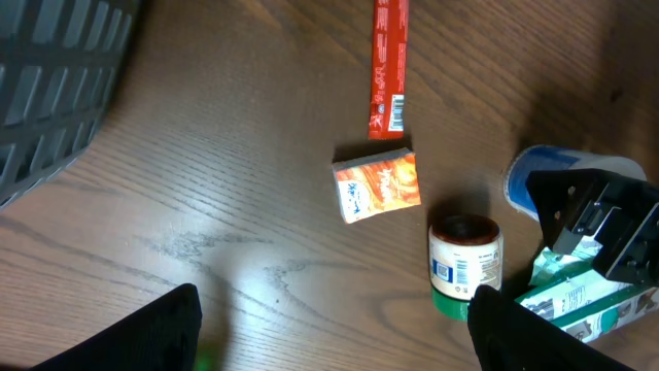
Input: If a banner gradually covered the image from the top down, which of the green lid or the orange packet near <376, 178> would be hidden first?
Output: the orange packet
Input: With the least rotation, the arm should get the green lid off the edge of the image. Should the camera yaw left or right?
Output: left
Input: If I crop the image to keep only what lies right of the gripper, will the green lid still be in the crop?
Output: yes
